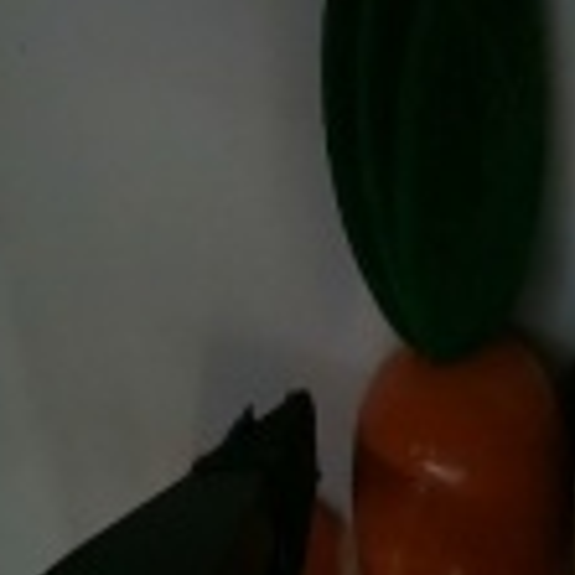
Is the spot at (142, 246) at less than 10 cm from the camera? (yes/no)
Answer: no
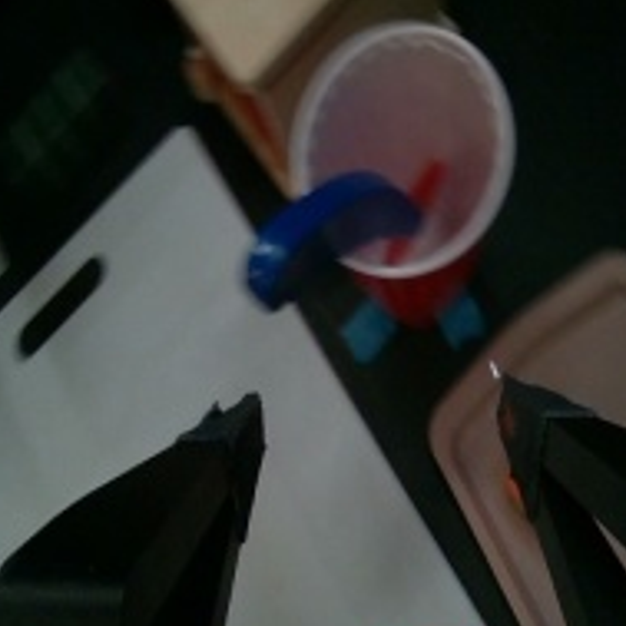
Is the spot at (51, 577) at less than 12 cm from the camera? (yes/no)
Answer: yes
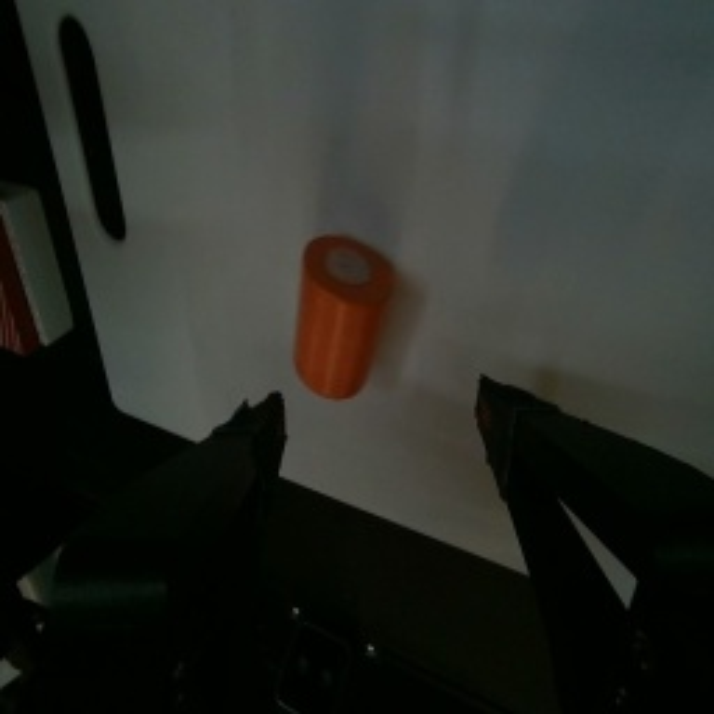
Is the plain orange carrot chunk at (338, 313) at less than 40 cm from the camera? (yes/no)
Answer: yes
